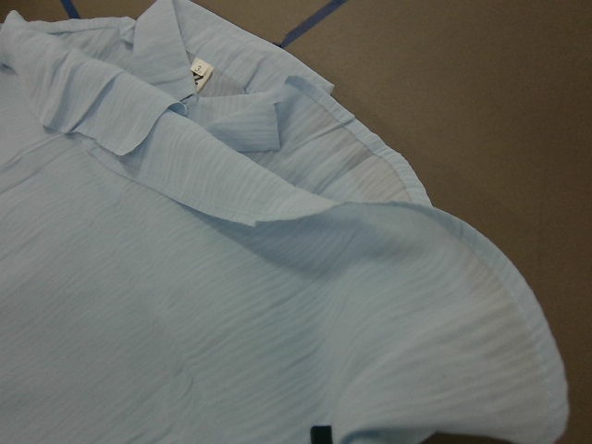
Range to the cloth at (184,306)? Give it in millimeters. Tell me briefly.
About 265 mm from the camera.

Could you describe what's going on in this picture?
A pale blue garment with a ruffle and a collar is spread out on a plain brown surface marked with dark blue lines. A small whitish label shows near the collar, and a bit of something dark pokes in at the bottom edge.

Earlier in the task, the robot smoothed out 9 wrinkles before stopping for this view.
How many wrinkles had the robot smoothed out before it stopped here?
The robot had smoothed out 9 wrinkles.

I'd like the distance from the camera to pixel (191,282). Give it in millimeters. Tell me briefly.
The camera is 269 mm from pixel (191,282).

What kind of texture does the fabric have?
The fabric has a fine, crinkled texture with thin lines running through it.

